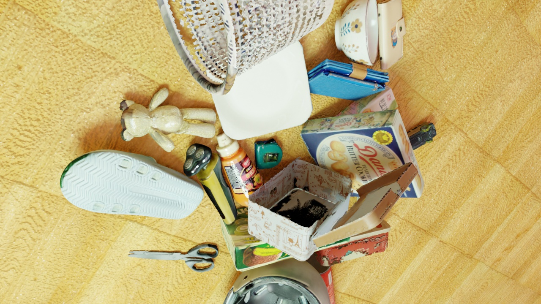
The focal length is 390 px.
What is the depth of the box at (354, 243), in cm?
86.5
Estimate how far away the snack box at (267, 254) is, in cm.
77.0
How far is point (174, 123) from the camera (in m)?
0.598
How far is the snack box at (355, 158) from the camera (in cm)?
73.0
